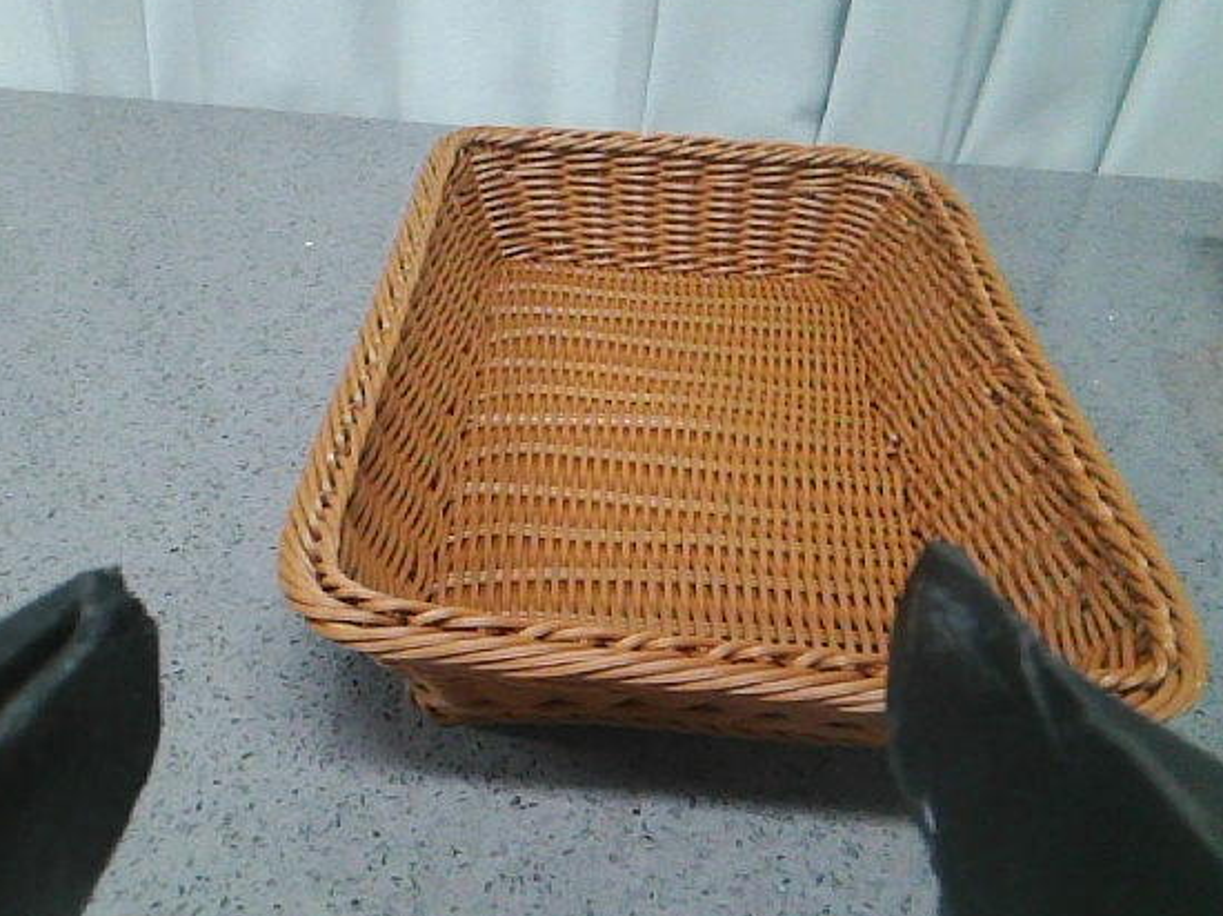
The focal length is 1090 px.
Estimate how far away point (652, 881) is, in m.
0.287
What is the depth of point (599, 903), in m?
0.282
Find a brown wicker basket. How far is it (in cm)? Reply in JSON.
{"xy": [672, 392], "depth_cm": 45.4}
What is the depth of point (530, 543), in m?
0.373
